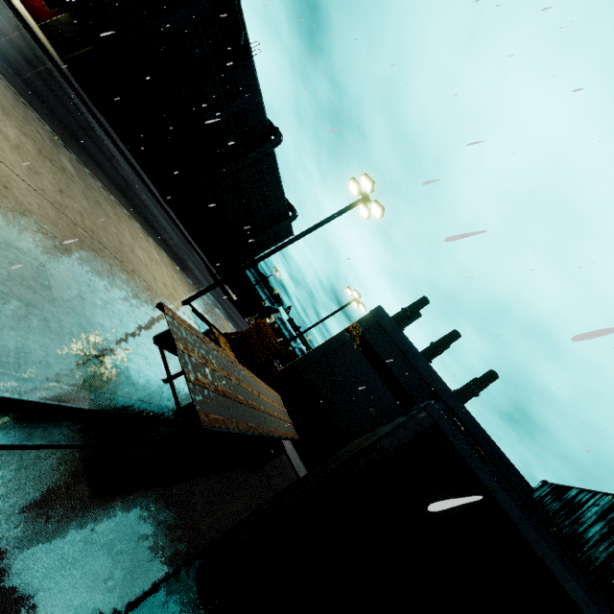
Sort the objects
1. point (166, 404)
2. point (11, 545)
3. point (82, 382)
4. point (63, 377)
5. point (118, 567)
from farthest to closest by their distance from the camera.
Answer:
point (166, 404) > point (82, 382) > point (63, 377) > point (118, 567) > point (11, 545)

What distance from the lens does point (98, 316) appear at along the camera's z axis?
5.99 metres

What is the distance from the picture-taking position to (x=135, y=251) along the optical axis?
1120cm

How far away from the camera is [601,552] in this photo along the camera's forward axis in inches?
256

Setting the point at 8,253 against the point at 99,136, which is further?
the point at 99,136

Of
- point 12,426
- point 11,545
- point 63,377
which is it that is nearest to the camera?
point 11,545

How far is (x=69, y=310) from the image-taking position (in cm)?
519

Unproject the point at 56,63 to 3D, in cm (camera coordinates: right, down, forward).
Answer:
(-1620, -1571, 1983)

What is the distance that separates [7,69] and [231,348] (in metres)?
13.0

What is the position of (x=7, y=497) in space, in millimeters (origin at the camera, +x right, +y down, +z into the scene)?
(-2874, 1826, 2943)

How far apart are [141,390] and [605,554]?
9978 mm

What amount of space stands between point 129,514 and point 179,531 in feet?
3.85

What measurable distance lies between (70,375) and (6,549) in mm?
2091

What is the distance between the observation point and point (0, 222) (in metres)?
4.82

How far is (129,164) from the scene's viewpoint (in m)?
26.8

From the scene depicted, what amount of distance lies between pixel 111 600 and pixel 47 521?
1121mm

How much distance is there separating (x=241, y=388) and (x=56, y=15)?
30780mm

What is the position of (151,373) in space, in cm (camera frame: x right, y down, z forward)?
(-340, 145, 669)

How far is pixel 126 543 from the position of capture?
390 centimetres

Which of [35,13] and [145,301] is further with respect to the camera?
[35,13]

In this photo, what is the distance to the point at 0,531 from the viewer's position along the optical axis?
274cm

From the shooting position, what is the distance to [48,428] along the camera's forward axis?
12.2 ft

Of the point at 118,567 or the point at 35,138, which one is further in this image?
the point at 35,138
